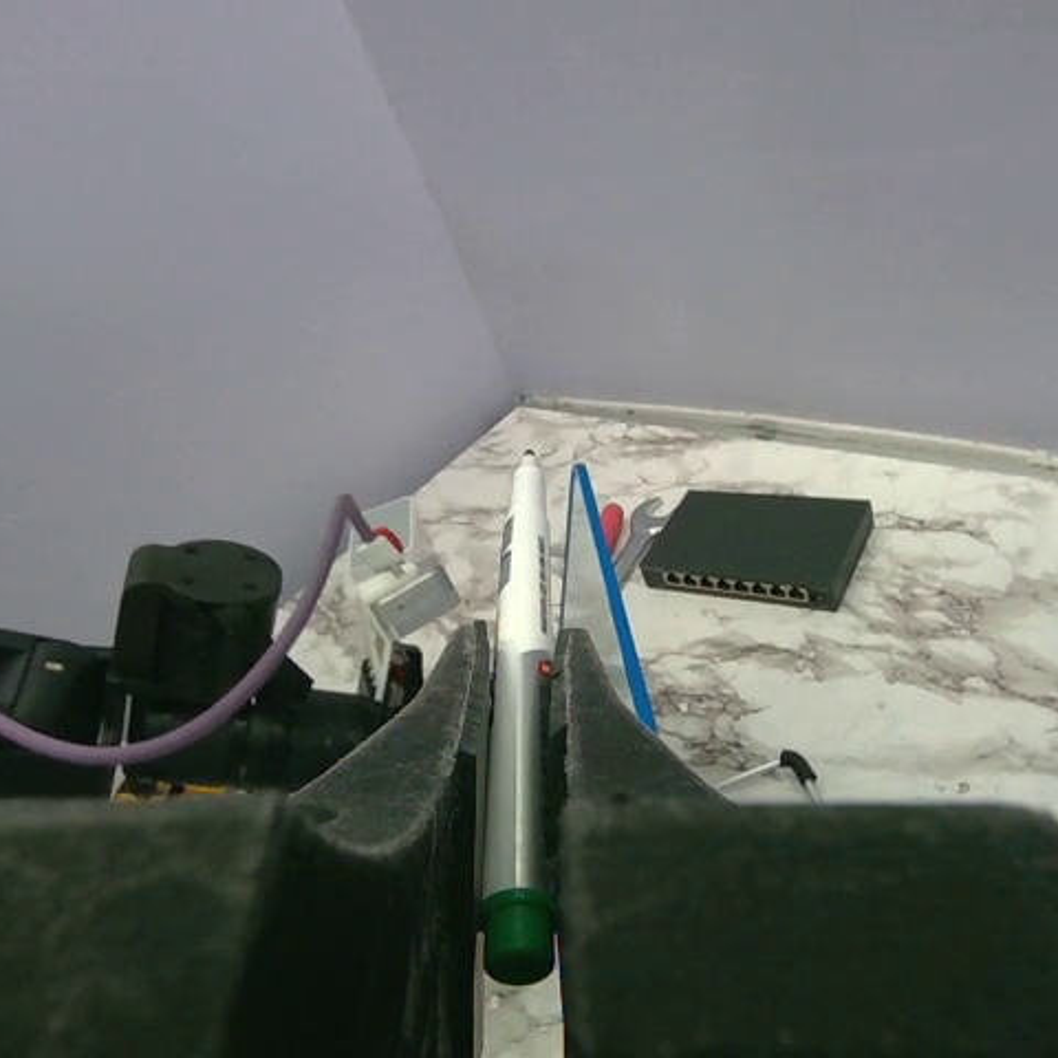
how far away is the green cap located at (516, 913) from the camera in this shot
It's 89 millimeters away.
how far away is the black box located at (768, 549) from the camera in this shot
It's 660 millimeters away.
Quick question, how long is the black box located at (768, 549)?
It measures roughly 162 millimeters.
